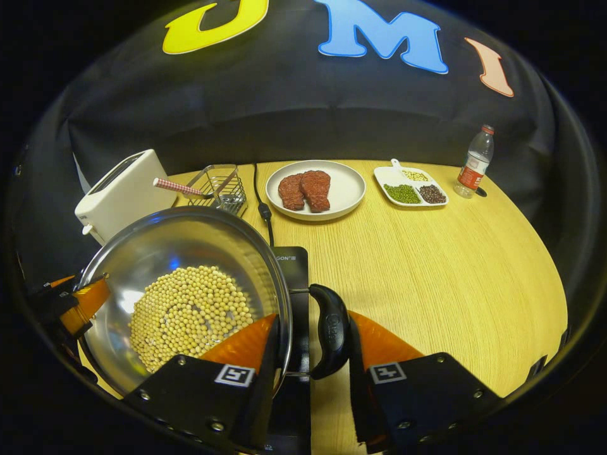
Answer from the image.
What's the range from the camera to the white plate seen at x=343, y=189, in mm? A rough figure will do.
420 millimeters
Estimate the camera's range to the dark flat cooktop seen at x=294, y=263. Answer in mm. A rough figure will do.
238 millimeters
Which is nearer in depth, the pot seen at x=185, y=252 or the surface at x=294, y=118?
the pot seen at x=185, y=252
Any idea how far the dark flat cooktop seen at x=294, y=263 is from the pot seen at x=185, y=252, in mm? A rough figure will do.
134 millimeters
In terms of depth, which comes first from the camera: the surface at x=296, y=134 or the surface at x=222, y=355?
the surface at x=222, y=355
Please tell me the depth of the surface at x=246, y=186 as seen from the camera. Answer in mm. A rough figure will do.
451 millimeters
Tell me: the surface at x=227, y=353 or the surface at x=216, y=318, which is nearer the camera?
the surface at x=227, y=353
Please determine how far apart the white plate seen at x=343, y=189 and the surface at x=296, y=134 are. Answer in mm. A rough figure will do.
208 millimeters
